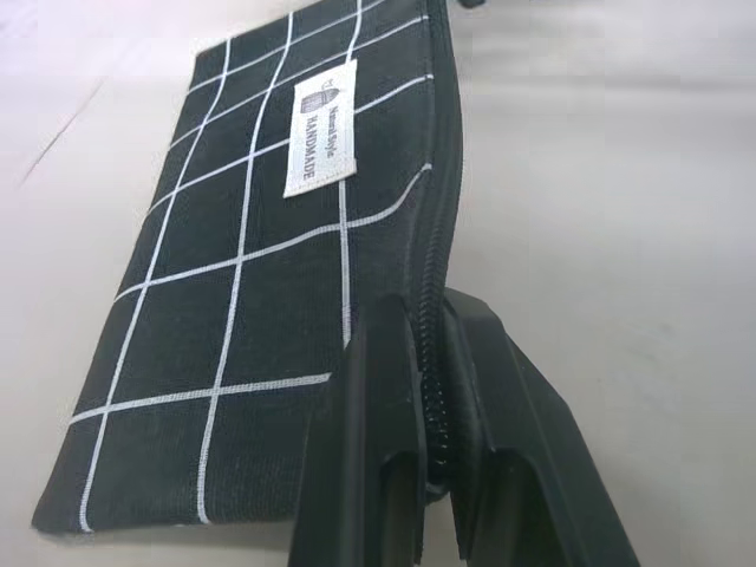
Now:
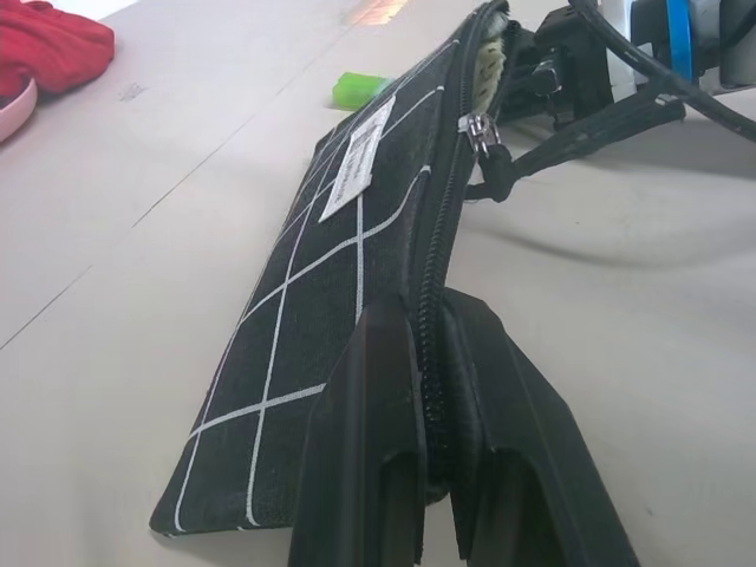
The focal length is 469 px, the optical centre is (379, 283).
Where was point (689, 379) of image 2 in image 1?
[671, 178]
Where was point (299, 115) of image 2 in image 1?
[188, 25]
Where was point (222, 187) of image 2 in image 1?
[120, 117]
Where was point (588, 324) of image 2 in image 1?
[557, 151]
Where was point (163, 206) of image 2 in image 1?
[56, 152]
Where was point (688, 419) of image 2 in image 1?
[679, 215]
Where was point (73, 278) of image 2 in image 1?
out of view
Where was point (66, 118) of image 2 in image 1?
out of view
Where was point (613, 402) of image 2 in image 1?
[602, 218]
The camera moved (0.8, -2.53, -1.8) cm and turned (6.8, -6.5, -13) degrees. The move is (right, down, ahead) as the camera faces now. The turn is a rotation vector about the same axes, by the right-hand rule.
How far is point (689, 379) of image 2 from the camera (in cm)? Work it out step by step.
Match in image 1: (671, 178)
Lens distortion: small
Corrected for the turn = (671, 178) rotated by (-6.8, 6.5, 13) degrees = (758, 307)
Parallax in y = 307 − 379 = -72 px
Pixels from centre = 307 − 283 = 24 px
Depth = (focal length × move down − pixels from centre × move ahead) ÷ parallax = (469 × (-2.53) − 24 × (-1.8)) ÷ (-72) = (-1186.57 − (-43.2)) ÷ (-72) = -1143.37 ÷ (-72) = 15.9 cm
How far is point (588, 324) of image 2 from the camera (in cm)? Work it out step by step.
Match in image 1: (557, 151)
Lens distortion: small
Corrected for the turn = (557, 151) rotated by (-6.8, 6.5, 13) degrees = (636, 254)
Parallax in y = 254 − 324 = -70 px
Pixels from centre = 254 − 283 = -29 px
Depth = (focal length × move down − pixels from centre × move ahead) ÷ parallax = (469 × (-2.53) − (-29) × (-1.8)) ÷ (-70) = (-1186.57 − 52.2) ÷ (-70) = -1238.77 ÷ (-70) = 17.7 cm
